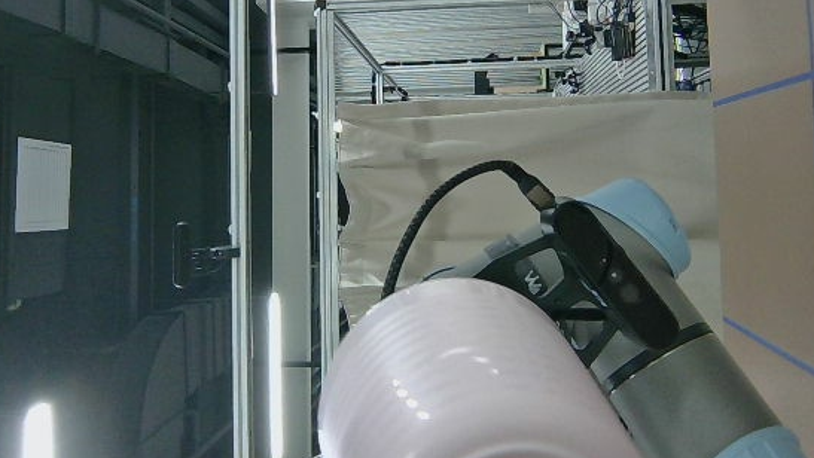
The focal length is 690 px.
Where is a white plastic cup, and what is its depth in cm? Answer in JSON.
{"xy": [457, 397], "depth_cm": 20.8}
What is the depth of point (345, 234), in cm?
194.9
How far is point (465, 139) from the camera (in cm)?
192.7
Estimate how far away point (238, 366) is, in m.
1.354
